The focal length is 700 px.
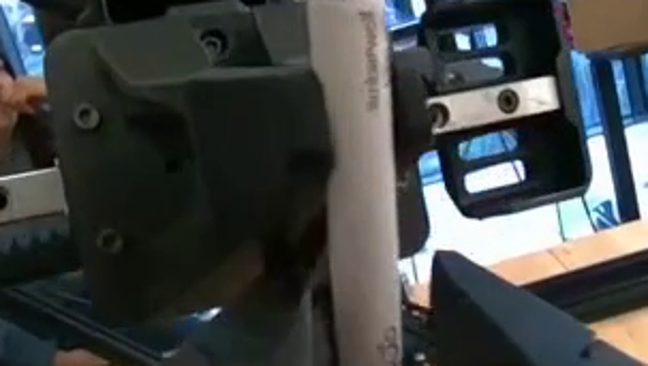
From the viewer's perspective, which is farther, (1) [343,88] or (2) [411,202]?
(2) [411,202]

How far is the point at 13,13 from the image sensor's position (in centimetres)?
319.0

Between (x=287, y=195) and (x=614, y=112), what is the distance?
271.6cm

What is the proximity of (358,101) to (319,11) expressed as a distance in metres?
0.012

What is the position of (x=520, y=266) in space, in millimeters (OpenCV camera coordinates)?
(221, 93, 782)

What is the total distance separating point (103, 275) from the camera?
13.1cm

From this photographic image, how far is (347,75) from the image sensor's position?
8.2 cm

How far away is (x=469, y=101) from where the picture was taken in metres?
0.174

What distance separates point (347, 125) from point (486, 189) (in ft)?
0.364

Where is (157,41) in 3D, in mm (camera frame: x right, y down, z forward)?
(-33, -28, 137)

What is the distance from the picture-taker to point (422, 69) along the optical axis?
0.584 ft

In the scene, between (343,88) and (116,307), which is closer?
(343,88)

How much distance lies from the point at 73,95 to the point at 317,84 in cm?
6.7

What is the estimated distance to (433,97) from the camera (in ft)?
0.579

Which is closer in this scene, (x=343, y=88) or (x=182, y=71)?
(x=343, y=88)

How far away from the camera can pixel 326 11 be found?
8.0 cm

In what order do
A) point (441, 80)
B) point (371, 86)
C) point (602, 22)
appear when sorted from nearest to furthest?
point (371, 86) < point (441, 80) < point (602, 22)

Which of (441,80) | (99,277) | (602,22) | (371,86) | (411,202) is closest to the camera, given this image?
(371,86)

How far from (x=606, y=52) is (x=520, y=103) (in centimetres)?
227.6

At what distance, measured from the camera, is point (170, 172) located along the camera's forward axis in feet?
0.443

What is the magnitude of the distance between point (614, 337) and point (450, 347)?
0.596m

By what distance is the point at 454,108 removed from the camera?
0.172 metres

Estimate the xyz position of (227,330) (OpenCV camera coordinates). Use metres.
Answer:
(-0.011, 0.016, 0.076)
